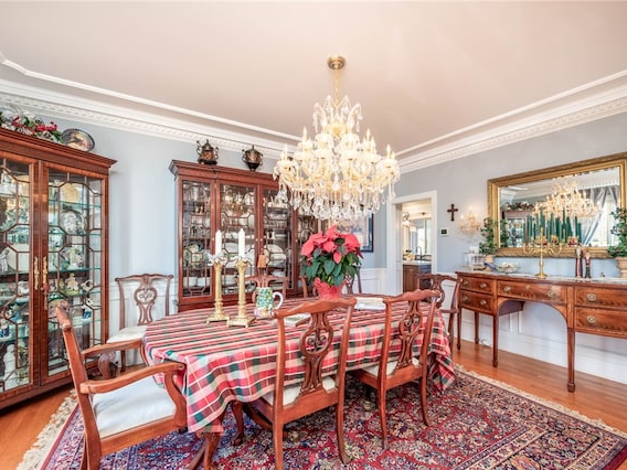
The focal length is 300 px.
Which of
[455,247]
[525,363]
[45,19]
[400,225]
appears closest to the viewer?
[45,19]

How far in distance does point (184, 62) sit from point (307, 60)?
3.06 feet

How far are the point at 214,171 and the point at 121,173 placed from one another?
2.99 feet

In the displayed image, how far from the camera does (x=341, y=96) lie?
2.76m

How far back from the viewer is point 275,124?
136 inches

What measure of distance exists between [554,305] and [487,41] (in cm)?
224

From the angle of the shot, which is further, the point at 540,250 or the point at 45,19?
the point at 540,250

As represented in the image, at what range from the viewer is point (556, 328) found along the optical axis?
3037 mm

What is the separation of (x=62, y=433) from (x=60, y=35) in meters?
2.61

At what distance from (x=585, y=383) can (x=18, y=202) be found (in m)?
4.86

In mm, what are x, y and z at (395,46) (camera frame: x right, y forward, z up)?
(576, 2085, 1311)

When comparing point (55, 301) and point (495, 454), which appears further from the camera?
point (55, 301)

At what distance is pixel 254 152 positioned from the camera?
366 cm

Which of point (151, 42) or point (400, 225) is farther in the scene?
point (400, 225)

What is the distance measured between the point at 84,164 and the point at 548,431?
4.01 m

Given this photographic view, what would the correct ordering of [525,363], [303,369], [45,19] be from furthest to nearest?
[525,363], [45,19], [303,369]

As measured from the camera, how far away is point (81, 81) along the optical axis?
2590 mm

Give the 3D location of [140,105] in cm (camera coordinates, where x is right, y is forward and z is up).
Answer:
(-169, 300, 127)

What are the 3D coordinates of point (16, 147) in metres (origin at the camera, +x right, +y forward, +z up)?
(-2.14, 2.24, 0.63)

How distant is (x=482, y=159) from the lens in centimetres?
368

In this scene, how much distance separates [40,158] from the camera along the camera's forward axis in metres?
2.37

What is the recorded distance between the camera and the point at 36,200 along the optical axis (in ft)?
7.73

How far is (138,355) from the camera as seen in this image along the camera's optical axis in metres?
3.20
